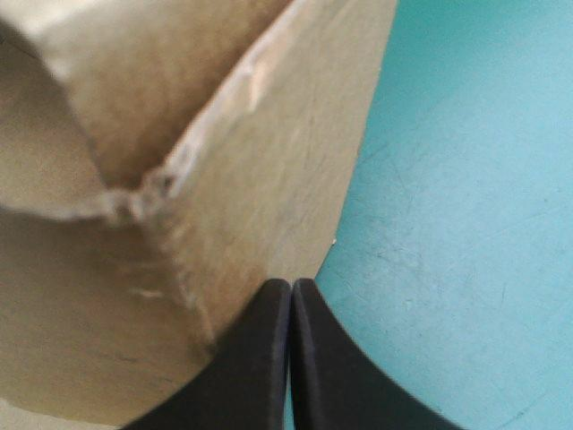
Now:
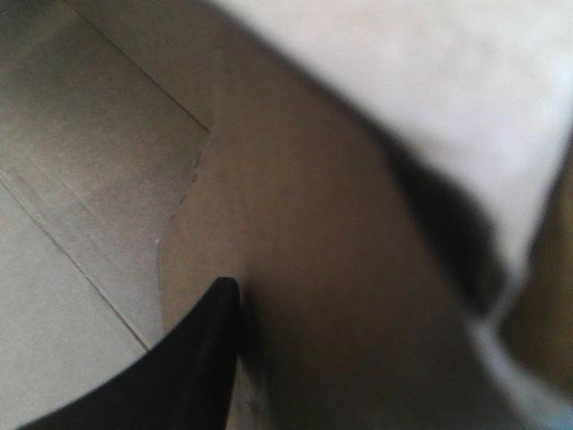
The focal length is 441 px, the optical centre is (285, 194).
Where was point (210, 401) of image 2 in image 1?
on the gripper
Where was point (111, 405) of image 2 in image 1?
on the gripper
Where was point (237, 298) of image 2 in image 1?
on the gripper
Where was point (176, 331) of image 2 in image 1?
on the gripper
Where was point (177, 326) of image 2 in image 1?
on the gripper
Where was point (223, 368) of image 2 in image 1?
on the gripper
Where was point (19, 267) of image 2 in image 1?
out of view
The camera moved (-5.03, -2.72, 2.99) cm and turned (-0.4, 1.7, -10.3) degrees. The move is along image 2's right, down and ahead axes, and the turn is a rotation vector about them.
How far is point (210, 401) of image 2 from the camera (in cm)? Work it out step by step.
Same point in image 1: it moves with the camera, so can't triangulate
Depth ≈ 8.3 cm
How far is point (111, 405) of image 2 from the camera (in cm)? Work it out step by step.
Same point in image 1: it moves with the camera, so can't triangulate
Depth ≈ 6.4 cm
